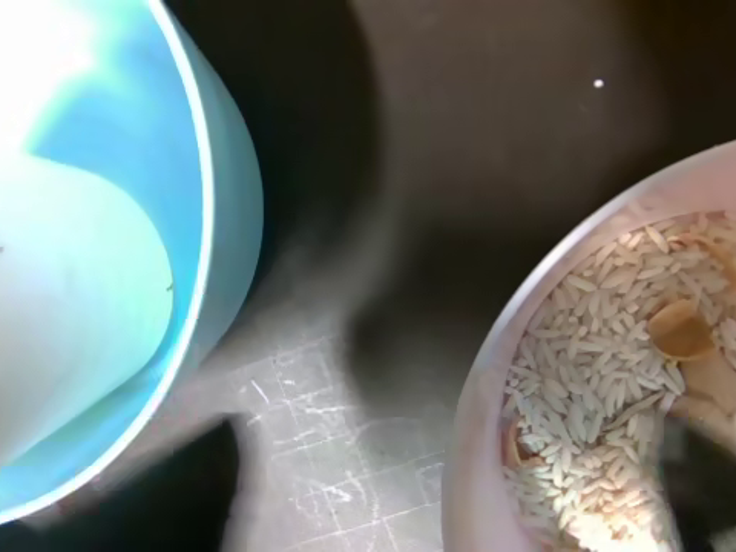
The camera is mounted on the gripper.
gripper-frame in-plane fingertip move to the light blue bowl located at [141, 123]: 76 mm left / 54 mm up
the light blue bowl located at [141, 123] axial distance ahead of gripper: 58 mm
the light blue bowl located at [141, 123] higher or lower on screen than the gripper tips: higher
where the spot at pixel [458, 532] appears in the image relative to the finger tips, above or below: below
